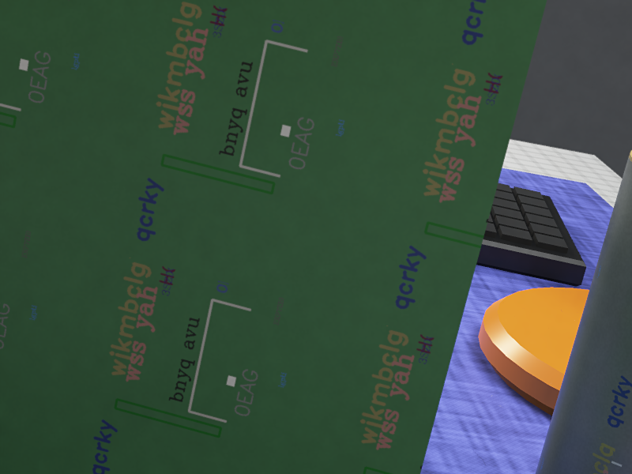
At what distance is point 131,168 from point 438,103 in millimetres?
62

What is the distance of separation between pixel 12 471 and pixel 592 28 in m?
3.21

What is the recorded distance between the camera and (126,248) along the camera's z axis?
27.8 cm

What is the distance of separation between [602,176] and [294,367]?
738 mm

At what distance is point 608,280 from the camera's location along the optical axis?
38.0cm

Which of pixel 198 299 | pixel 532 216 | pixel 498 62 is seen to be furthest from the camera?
pixel 532 216

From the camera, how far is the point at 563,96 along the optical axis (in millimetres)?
3433

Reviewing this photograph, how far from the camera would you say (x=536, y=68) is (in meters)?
3.45

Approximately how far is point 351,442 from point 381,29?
84 millimetres

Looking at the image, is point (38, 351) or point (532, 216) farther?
point (532, 216)

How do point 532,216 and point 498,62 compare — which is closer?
point 498,62

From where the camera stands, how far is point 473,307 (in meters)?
0.64

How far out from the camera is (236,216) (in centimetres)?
27.2

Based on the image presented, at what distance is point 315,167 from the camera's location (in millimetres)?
267

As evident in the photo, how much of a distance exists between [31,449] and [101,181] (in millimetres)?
62

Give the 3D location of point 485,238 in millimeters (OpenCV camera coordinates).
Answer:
(87, 1, 707)

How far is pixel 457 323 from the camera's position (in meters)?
0.27

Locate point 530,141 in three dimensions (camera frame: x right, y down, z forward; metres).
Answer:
(0.543, -0.243, 3.490)

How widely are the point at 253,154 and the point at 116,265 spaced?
37 millimetres

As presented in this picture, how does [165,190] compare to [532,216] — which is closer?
[165,190]

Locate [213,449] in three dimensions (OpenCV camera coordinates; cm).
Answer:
(-2.1, 4.4, 28.6)

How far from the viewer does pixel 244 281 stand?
0.28 m

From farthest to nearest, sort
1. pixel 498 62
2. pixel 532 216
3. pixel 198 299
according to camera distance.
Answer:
pixel 532 216 → pixel 198 299 → pixel 498 62
